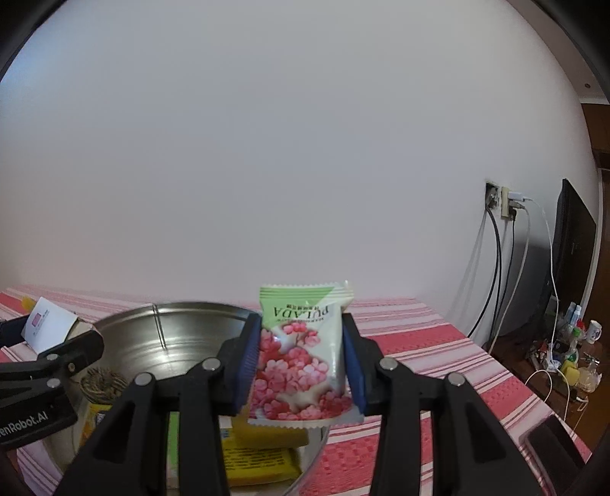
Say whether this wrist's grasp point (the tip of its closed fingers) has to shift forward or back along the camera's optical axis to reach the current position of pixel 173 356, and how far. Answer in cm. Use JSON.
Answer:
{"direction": "forward", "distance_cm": 11.0}

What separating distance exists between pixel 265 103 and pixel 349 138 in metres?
0.154

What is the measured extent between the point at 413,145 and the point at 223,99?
0.353m

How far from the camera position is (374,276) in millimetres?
441

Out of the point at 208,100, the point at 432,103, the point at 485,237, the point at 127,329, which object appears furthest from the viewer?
the point at 485,237

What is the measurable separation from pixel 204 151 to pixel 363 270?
353 millimetres

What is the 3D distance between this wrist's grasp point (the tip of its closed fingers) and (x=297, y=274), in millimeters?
289

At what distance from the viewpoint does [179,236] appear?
0.370m

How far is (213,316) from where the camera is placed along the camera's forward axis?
27.1 centimetres

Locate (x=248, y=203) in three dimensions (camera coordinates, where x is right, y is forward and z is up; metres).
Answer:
(-0.082, 0.371, 0.089)

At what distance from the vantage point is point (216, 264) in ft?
1.292

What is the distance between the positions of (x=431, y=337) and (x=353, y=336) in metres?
0.301

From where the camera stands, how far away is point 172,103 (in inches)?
11.65

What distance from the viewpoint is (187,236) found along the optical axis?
372 mm

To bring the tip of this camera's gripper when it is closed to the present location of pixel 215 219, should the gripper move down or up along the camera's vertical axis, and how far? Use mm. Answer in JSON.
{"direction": "up", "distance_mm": 101}

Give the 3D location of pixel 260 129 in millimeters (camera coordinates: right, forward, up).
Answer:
(-62, 336, 208)

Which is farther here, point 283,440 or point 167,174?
point 167,174

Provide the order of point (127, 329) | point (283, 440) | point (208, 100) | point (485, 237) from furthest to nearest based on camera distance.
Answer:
1. point (485, 237)
2. point (208, 100)
3. point (127, 329)
4. point (283, 440)

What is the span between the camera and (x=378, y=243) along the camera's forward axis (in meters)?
0.422

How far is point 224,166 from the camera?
0.347 metres

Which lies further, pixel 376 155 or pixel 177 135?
pixel 376 155

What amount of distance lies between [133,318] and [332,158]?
1.239ft

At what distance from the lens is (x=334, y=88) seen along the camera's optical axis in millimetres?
327

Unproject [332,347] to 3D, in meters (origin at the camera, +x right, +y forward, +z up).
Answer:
(0.016, 0.101, -0.041)

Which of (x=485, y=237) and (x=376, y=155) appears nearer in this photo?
(x=376, y=155)

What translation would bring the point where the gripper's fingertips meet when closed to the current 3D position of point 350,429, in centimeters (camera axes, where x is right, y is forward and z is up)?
(4.5, 3.8, -11.7)

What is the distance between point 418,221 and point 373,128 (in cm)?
20.1
